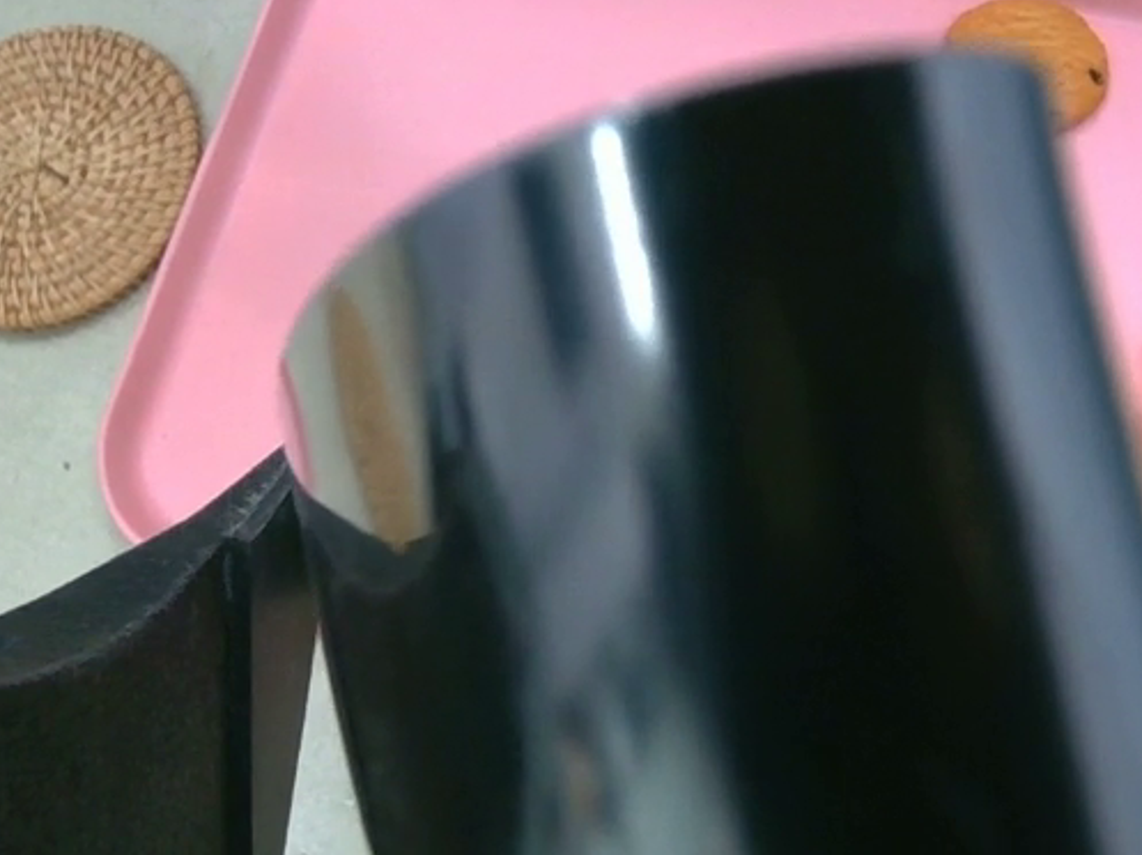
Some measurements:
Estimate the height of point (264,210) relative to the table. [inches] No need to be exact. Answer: It's 0 in up.
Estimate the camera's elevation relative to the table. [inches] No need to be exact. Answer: It's 10 in up.
